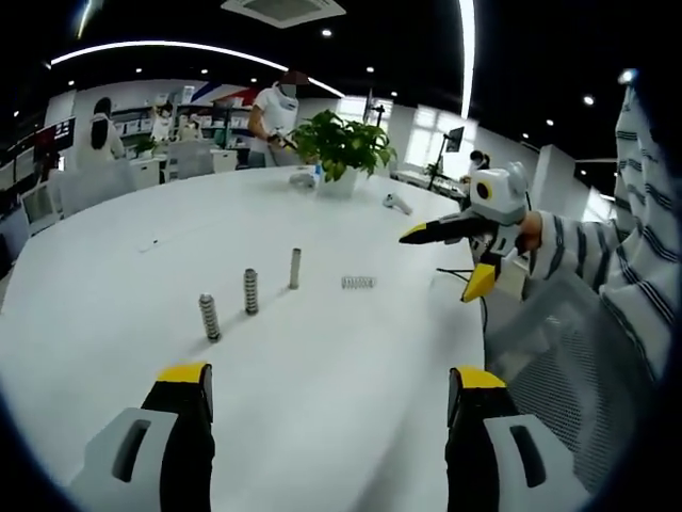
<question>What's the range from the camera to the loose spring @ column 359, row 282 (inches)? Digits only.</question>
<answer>14</answer>
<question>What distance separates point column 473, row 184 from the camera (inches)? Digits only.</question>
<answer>10</answer>
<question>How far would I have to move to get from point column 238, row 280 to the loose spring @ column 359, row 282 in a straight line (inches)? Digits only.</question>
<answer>7</answer>
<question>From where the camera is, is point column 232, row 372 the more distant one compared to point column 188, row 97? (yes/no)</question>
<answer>no</answer>
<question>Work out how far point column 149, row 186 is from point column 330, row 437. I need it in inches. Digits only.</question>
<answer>121</answer>
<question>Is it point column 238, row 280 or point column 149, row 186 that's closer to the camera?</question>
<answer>point column 238, row 280</answer>
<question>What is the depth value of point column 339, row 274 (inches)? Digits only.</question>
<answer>14</answer>
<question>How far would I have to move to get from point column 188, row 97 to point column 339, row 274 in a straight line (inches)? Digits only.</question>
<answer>254</answer>
